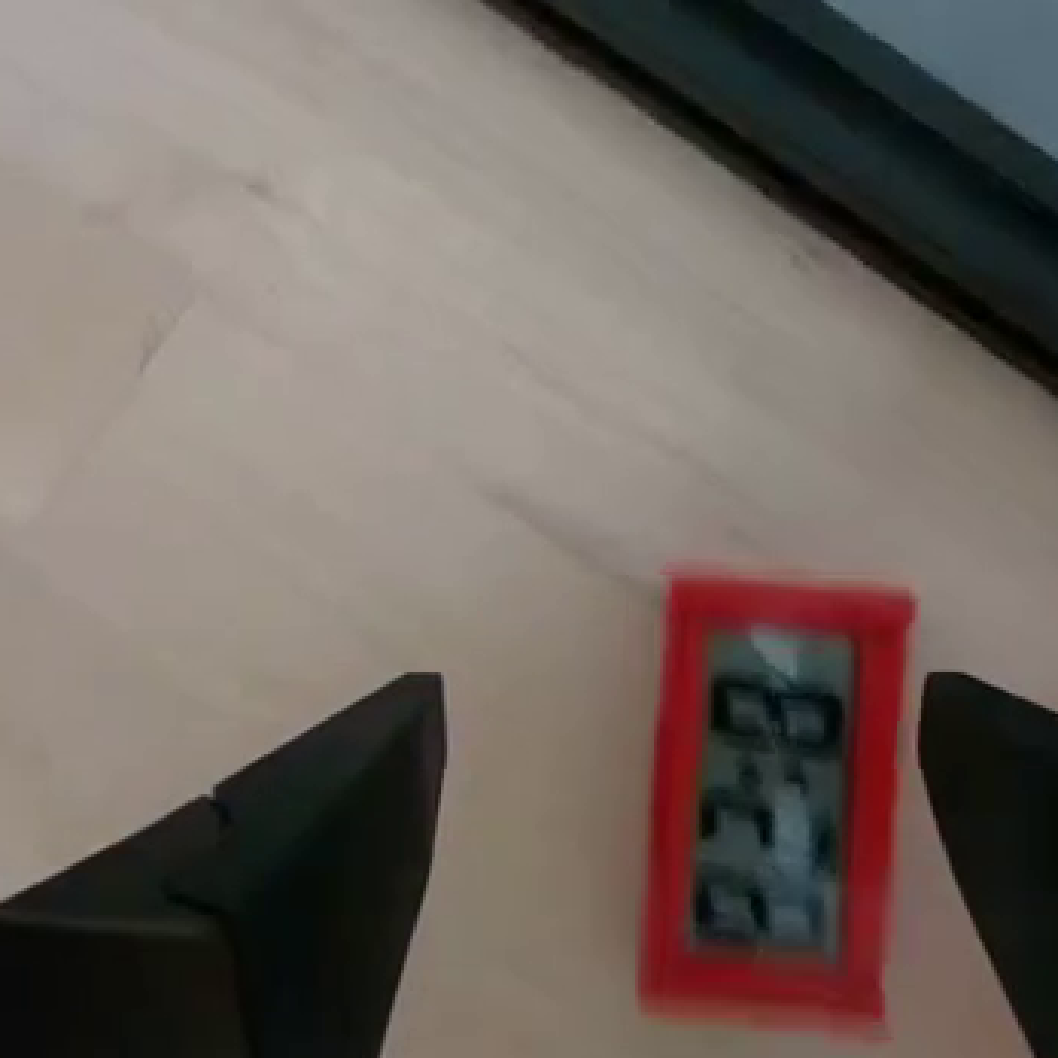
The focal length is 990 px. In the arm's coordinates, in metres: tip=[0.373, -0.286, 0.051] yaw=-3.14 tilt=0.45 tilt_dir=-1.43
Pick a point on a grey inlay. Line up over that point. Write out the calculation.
Grey inlay: pixel (779, 798)
Going straight down, the gripper lands at: (676, 699)
Offset right in the image: about 0.014 m
Offset up in the image: about -0.014 m
Image right, in the arm's axes = (cos(yaw), sin(yaw)) = (cos(-3.14), sin(-3.14)) = (-1.000, -0.002)
Image up, in the arm's axes = (-sin(yaw), cos(yaw)) = (0.002, -1.000)
Move = offset right * image right + offset up * image up = 0.014 * (-1.000, -0.002) + (-0.014) * (0.002, -1.000) = (-0.014, 0.014) m
New position = tip + move = (0.373, -0.286) + (-0.014, 0.014) = (0.359, -0.272) m
Distance to move = sqrt((-0.014)^2 + 0.014^2) = 0.01980 m
Lined up already (within 0.02 m)? 0.01980 < 0.02, so yes
